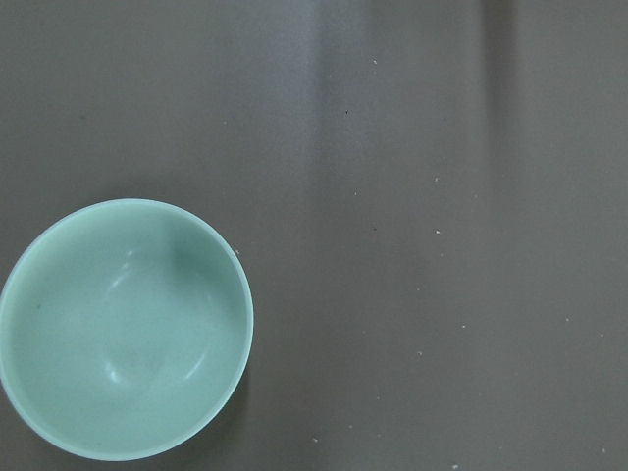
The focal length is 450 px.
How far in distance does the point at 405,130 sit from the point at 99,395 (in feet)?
0.849

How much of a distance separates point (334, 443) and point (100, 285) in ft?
0.573

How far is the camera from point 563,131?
0.321 meters

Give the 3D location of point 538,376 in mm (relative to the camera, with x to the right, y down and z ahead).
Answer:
(144, 92, 293)

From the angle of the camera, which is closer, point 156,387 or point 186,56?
point 156,387

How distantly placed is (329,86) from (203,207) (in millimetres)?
122

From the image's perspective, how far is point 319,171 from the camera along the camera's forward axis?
0.311 metres

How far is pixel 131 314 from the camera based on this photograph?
0.284 meters

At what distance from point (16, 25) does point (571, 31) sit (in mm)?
404

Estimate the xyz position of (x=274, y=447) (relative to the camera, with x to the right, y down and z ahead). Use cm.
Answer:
(-2.5, 13.3, 28.1)

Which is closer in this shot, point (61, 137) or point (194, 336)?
point (194, 336)

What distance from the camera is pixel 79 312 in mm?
275

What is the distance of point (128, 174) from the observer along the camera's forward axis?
1.006 ft

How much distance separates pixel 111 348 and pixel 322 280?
0.137 m

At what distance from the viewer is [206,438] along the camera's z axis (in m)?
0.281

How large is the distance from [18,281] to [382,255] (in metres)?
0.212

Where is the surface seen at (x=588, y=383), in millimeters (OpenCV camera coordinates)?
(177, 97, 293)

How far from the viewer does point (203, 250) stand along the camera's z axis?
26.4cm

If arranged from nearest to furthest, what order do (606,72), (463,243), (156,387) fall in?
(156,387), (463,243), (606,72)

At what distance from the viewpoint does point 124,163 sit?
0.308 meters

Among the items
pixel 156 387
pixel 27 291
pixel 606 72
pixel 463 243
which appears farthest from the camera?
pixel 606 72

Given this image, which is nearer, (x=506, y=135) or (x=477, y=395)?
(x=477, y=395)

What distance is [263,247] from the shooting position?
0.989ft
